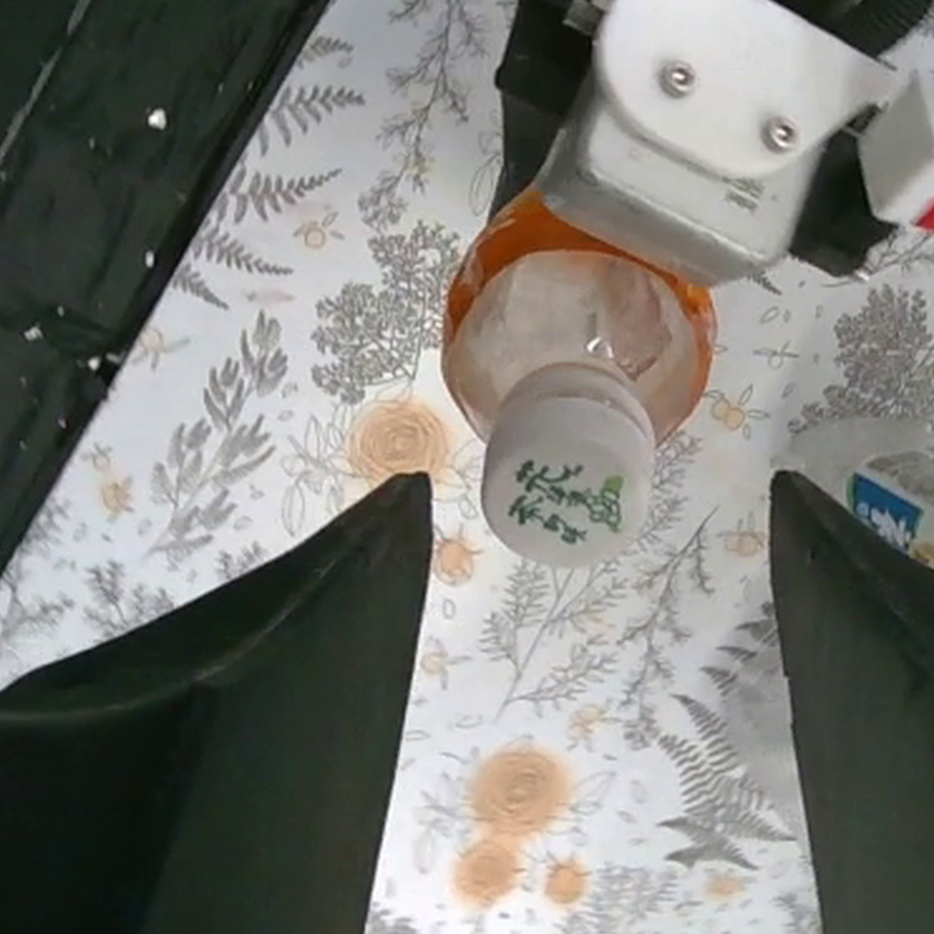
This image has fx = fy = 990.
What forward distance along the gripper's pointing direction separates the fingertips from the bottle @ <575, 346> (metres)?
0.045 metres forward.
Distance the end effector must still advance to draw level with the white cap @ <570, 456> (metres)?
0.014 metres or so.
